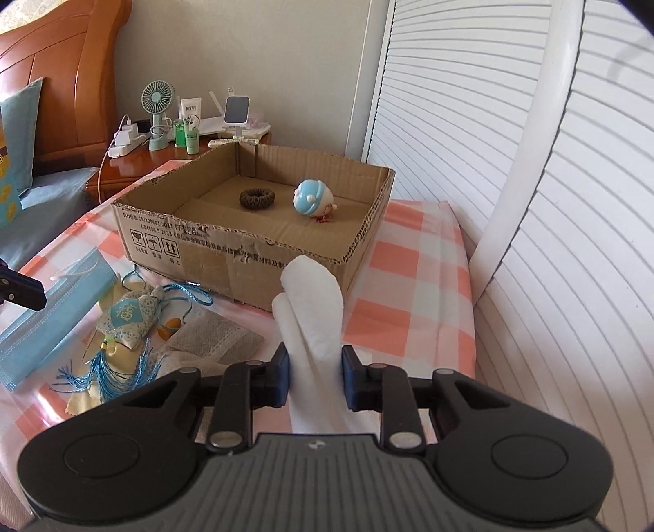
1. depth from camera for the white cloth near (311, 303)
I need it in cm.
approximately 15.2 cm
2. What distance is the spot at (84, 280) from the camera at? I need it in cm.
approximately 22.8 cm
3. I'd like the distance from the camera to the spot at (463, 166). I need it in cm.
approximately 45.6 cm
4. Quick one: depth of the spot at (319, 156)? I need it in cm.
approximately 41.8 cm
